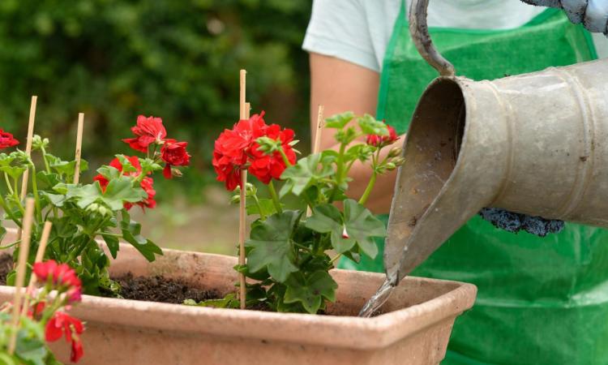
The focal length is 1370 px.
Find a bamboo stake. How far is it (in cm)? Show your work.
Position in the image: (243, 196)
Edge pixels: (241, 308), (243, 70)
Span in the image = sqrt((243 - 241)^2 + (308 - 70)^2) = 238 px
Actual span ≈ 27.9 cm
Depth = focal length * actual span / span in the image = 1370 * 27.9 / 238 = 160.6 cm
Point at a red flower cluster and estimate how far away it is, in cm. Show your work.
Position in the image: (61, 317)
Edge pixels: (53, 260), (74, 362)
Span in the image = sqrt((74 - 53)^2 + (362 - 260)^2) = 104 px
Actual span ≈ 10.4 cm
Depth = focal length * actual span / span in the image = 1370 * 10.4 / 104 = 137.0 cm
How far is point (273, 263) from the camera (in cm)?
156.2
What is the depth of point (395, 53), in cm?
212.6
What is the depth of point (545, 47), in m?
2.074
